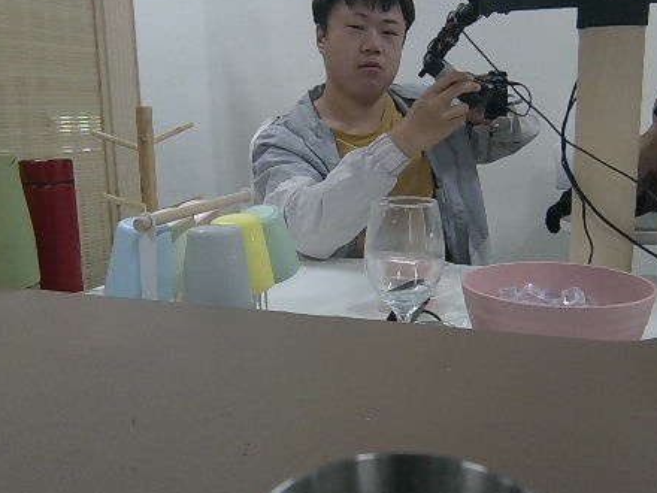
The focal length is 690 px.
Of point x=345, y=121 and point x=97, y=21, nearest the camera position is point x=345, y=121.
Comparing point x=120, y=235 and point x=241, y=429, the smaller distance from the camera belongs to point x=241, y=429.
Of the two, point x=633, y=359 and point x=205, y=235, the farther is point x=205, y=235.
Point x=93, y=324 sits 0.596 metres from the camera.
